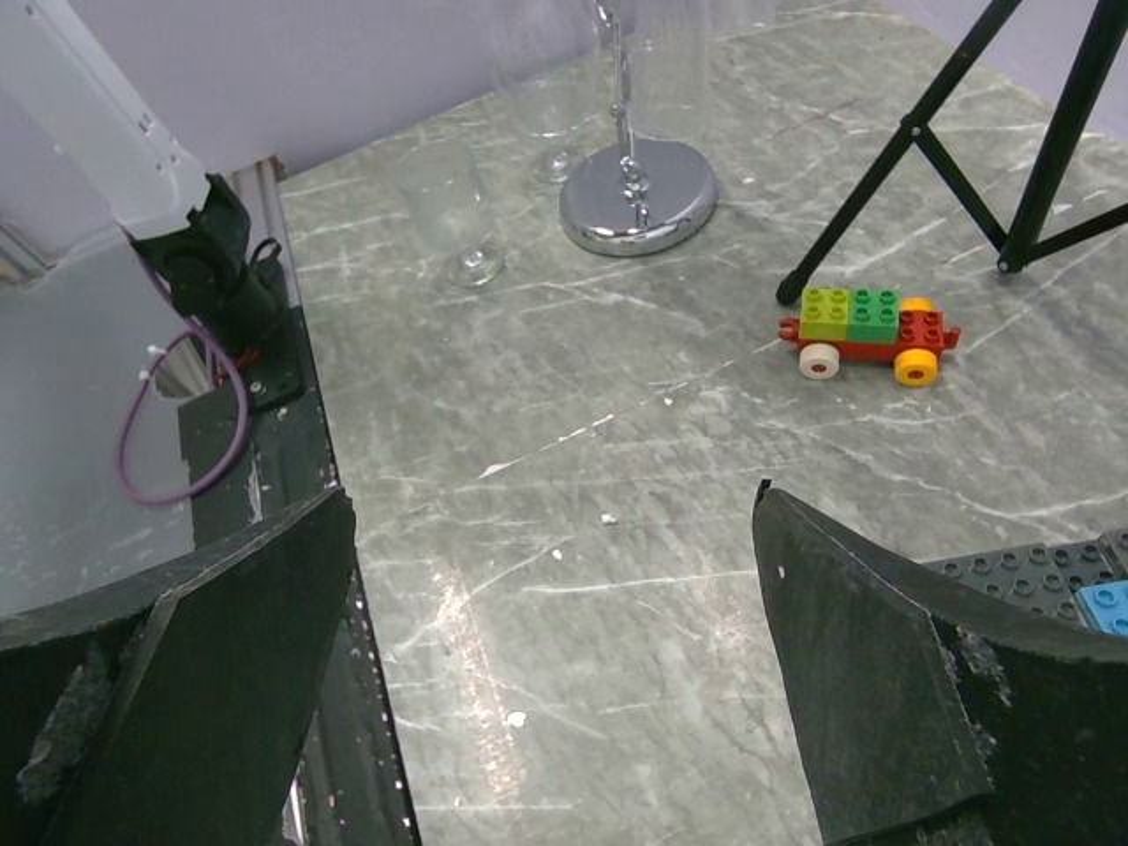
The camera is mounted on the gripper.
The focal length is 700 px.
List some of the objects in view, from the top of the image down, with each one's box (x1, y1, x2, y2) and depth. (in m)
- black tripod: [776, 0, 1128, 305]; 0.492 m
- chrome stand: [560, 0, 719, 256]; 0.626 m
- clear wine glass: [393, 139, 504, 287]; 0.595 m
- toy brick car: [779, 289, 961, 386]; 0.476 m
- blue toy brick: [848, 289, 899, 344]; 0.471 m

